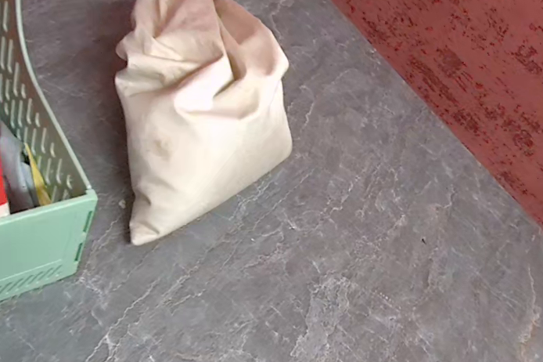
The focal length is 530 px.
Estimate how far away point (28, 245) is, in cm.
30.7
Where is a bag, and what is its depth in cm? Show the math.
Location: (205, 61)
Edge pixels: (125, 117), (283, 101)
Apparent size = sqrt((283 - 125)^2 + (117 - 101)^2) = 159 px
Real size: about 11.8 cm
Distance from the camera = focal length * real size / apparent size = 530 * 11.8 / 159 = 39.3 cm
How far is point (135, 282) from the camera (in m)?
0.390
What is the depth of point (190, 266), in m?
0.418
